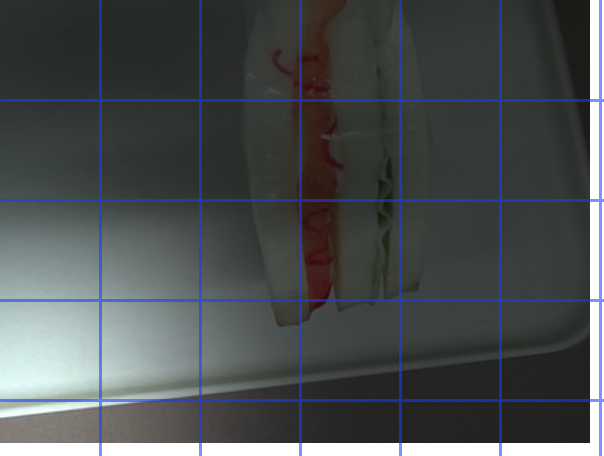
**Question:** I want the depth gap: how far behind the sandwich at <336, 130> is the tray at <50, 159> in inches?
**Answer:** 5.2

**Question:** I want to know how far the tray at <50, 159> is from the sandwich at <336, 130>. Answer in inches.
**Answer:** 7.2

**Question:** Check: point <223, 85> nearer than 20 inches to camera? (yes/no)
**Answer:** yes

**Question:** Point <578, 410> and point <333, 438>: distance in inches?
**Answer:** 4.3

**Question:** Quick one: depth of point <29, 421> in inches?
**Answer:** 10.2

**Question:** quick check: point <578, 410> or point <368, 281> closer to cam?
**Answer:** point <368, 281>

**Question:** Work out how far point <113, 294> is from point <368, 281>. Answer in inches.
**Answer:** 5.7

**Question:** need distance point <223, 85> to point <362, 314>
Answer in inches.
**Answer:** 4.9

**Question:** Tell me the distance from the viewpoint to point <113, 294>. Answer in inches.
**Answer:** 10.4

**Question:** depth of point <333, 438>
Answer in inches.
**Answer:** 10.2

